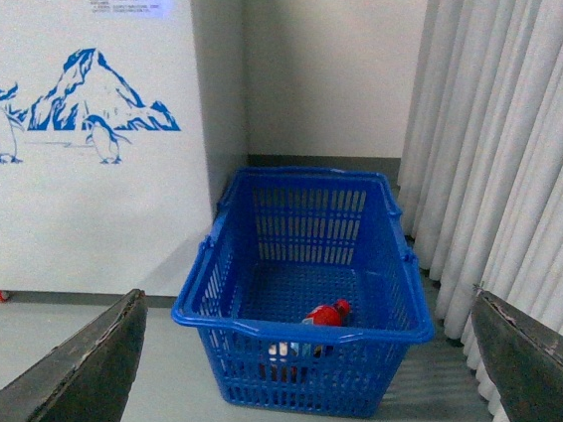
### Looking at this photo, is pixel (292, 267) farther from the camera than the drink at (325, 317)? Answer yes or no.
Yes

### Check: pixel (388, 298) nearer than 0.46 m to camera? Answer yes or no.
No

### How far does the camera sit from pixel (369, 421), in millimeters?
667 mm

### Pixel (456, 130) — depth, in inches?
30.5 in

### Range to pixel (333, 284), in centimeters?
90.8 cm

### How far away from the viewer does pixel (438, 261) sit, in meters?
0.871 m

